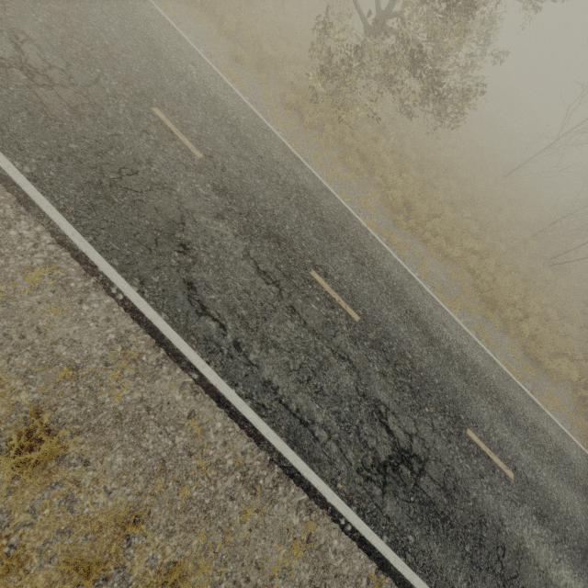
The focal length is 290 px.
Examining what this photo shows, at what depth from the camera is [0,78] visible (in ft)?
19.6

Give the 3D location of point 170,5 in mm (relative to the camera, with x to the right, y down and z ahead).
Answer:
(-4377, -10203, 10414)

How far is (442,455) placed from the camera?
22.9 feet

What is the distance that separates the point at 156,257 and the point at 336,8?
879 inches

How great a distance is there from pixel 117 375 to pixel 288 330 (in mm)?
3302

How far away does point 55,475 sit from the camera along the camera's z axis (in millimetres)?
3967

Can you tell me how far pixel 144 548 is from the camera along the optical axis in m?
4.06

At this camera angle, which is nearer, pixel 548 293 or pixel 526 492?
pixel 526 492

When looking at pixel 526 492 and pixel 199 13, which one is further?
pixel 199 13

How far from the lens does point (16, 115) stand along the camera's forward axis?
578 cm

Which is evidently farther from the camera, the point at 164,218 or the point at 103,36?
the point at 103,36

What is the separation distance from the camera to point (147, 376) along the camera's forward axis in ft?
16.4

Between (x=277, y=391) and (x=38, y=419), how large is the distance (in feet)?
12.0

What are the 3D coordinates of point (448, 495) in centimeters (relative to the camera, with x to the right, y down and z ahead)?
(346, 450, 656)

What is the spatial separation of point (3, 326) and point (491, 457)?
10.8 meters

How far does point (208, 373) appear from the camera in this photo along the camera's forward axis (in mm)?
5363

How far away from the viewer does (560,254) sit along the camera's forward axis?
17.7 metres

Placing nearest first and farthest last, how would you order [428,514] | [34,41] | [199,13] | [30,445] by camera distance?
[30,445]
[428,514]
[34,41]
[199,13]

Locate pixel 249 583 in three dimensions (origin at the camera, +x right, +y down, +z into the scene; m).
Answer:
(-0.67, 4.36, 4.42)

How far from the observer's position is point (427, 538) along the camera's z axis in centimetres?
590

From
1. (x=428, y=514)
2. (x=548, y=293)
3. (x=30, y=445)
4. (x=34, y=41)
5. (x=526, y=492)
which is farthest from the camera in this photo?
(x=548, y=293)

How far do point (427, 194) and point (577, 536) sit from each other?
489 inches
